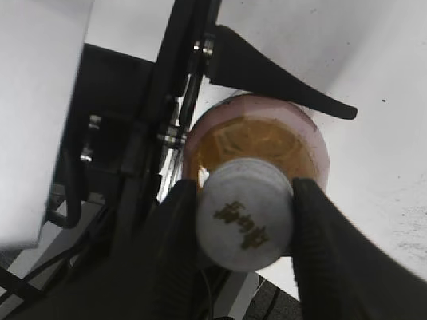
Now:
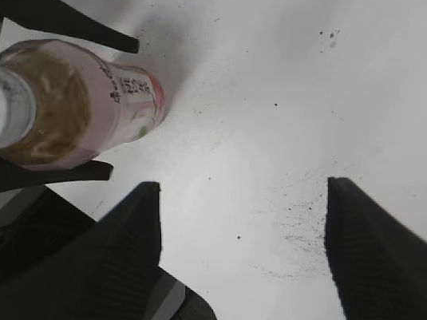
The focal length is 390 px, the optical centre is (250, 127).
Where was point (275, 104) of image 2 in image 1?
[382, 101]
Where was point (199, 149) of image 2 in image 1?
hidden
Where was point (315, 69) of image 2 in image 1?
out of view
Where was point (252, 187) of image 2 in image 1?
[359, 193]
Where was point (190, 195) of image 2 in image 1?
hidden
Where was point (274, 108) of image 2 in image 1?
[381, 106]
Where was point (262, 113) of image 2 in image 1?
[368, 112]
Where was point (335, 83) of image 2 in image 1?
out of view
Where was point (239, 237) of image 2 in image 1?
hidden
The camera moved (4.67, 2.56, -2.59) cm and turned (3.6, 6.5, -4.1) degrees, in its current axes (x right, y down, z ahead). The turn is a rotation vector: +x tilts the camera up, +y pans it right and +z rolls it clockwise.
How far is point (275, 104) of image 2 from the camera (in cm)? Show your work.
In image 1: (382, 101)
Lens distortion: small
Corrected for the turn = (382, 101) rotated by (-3.6, -6.5, 4.1) degrees = (335, 134)
Disparity in x = 335 − 275 = 60 px
Pixels from centre = 335 − 250 = 85 px
Depth = (focal length × move right − pixels from centre × move ahead) ÷ disparity = (390 × 4.67 − 85 × (-2.59)) ÷ 60 = (1821.3 − (-220.15)) ÷ 60 = 2041.45 ÷ 60 = 34.0 cm
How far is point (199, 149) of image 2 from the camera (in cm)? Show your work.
In image 1: hidden, so can't triangulate
Estimated depth ≈ 34.9 cm
